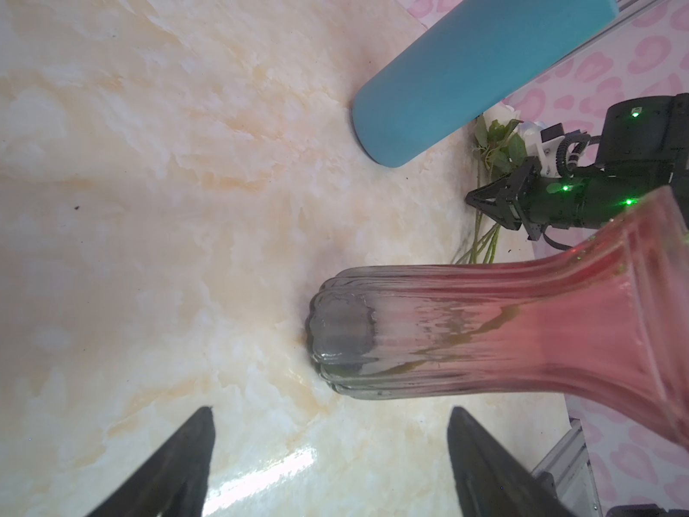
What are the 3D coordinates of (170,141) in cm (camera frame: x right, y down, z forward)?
(-12.9, -8.1, 20.7)

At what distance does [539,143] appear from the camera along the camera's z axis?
432 millimetres

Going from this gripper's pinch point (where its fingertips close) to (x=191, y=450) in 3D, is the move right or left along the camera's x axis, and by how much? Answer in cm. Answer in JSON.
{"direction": "left", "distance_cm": 3.5}

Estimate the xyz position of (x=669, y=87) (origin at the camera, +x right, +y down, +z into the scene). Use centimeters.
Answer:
(58.7, -29.0, 56.0)

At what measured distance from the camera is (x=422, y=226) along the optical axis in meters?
0.397

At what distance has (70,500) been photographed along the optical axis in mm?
141

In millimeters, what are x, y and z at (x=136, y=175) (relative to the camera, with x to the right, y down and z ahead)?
(-142, -53, 188)

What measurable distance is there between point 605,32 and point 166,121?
0.851m

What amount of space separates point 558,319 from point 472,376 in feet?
0.179

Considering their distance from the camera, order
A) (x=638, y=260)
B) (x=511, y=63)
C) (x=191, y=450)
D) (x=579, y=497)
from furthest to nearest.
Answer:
(x=579, y=497), (x=511, y=63), (x=638, y=260), (x=191, y=450)

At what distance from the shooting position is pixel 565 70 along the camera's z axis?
2.201 feet

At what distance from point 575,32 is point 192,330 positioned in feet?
1.098

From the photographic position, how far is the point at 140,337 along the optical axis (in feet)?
0.567

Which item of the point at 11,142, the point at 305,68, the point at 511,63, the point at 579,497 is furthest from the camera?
the point at 579,497

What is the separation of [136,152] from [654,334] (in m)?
0.272

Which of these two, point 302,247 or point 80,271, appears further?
point 302,247

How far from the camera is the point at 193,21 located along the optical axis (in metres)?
0.237

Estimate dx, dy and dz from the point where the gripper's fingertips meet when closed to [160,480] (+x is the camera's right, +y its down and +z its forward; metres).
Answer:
(-0.035, -0.004, -0.031)

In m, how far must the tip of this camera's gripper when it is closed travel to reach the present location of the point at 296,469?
0.166

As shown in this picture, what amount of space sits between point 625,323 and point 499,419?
0.401 m

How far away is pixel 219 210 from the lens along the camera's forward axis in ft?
0.723

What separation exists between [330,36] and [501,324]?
0.360 metres

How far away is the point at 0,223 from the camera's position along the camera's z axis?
0.467 feet

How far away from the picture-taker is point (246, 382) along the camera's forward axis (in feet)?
0.688

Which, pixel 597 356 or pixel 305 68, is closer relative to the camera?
pixel 597 356

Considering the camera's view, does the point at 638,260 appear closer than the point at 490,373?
Yes

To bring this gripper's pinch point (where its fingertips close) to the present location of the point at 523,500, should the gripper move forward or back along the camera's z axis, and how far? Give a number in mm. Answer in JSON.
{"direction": "back", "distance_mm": 32}
